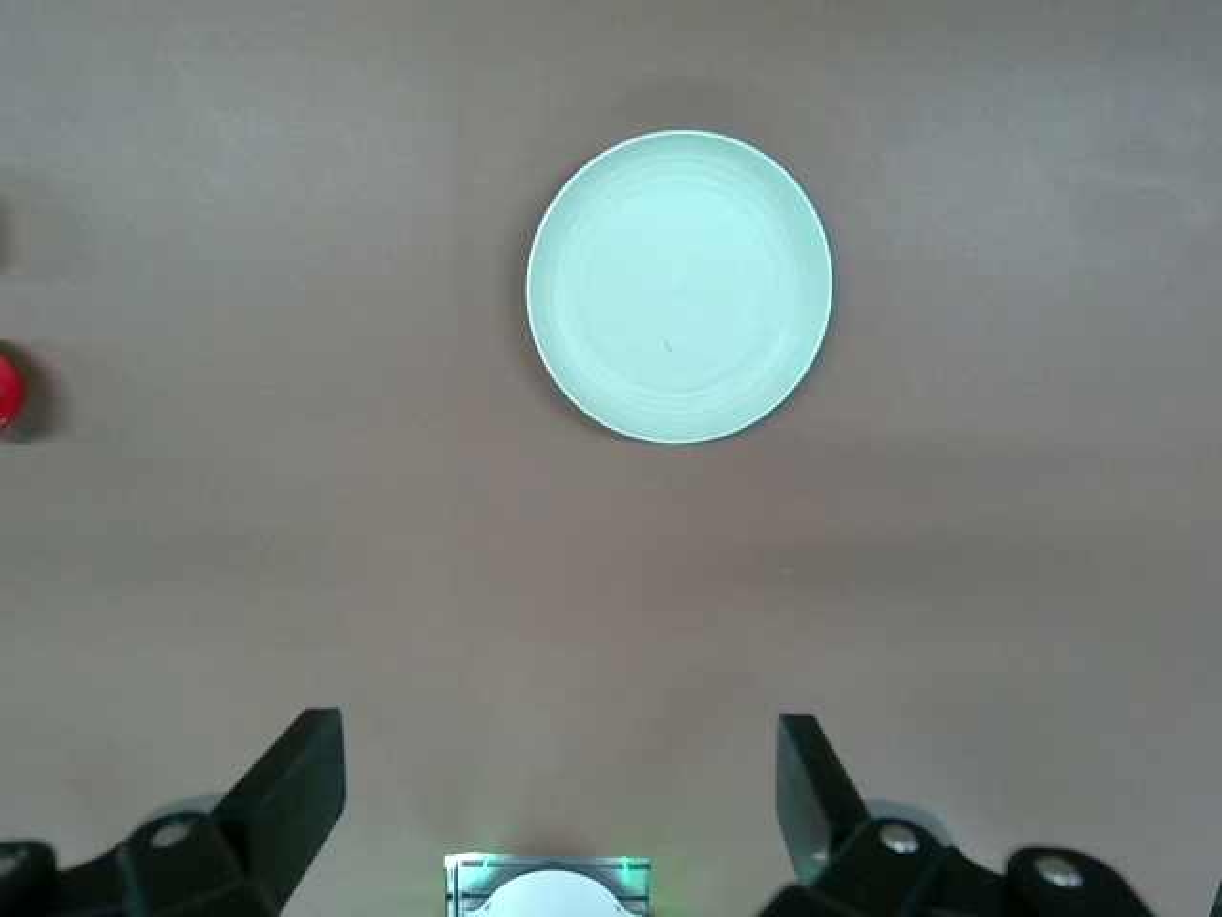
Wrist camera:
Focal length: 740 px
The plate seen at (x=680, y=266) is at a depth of 56 cm.
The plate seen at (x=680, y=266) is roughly 22 cm across.
